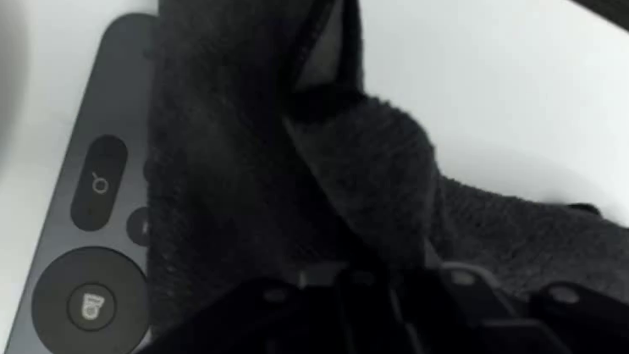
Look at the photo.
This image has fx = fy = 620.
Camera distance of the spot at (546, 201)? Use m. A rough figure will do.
0.23 metres
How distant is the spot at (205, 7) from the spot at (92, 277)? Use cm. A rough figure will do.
9 centimetres
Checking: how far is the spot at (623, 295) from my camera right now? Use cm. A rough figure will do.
22 centimetres
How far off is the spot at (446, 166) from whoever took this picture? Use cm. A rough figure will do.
22 centimetres
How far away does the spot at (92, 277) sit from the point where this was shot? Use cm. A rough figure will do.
20 centimetres
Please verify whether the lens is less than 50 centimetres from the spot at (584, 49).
yes
